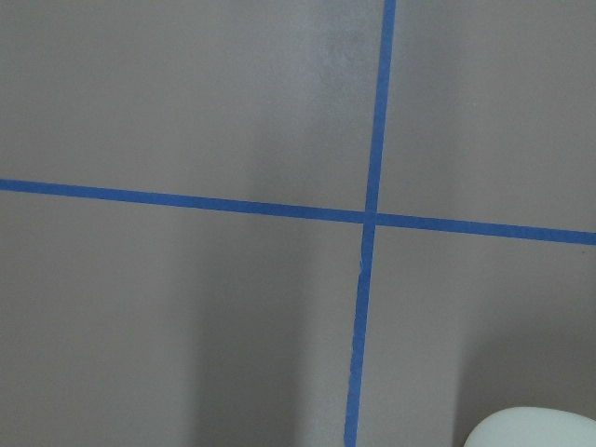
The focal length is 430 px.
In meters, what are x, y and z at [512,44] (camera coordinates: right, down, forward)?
(0.180, -0.150, 0.363)

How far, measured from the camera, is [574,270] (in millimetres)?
344

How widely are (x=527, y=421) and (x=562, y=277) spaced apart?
0.115m

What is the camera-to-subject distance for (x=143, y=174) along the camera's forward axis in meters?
0.377

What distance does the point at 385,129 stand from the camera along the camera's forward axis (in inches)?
14.35

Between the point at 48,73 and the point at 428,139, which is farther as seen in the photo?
the point at 48,73

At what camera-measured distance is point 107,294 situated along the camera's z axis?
371 mm

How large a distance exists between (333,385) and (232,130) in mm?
230

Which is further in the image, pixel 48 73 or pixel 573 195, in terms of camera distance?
pixel 48 73

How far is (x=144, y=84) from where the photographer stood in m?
0.385

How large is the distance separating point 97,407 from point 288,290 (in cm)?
19.0

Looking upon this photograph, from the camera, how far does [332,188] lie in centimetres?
36.4

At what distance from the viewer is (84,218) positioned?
37.8 cm

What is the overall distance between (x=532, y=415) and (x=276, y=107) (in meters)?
0.320

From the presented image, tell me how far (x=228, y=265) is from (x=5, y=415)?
0.233 m

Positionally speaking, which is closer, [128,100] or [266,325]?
[266,325]

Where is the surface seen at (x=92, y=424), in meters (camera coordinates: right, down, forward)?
(-0.174, 0.171, 0.362)

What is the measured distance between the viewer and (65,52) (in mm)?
393

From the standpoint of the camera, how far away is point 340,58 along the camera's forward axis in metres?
0.373

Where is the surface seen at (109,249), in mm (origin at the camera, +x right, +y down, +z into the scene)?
(-165, 24, 374)

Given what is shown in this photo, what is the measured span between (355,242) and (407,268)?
47 mm
